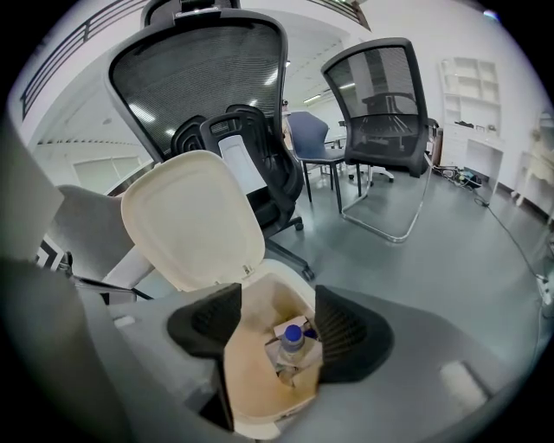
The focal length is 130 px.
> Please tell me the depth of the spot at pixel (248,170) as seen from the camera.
33.1 cm
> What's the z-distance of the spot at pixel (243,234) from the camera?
22.9 cm
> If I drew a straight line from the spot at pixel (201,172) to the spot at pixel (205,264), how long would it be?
15.8 cm
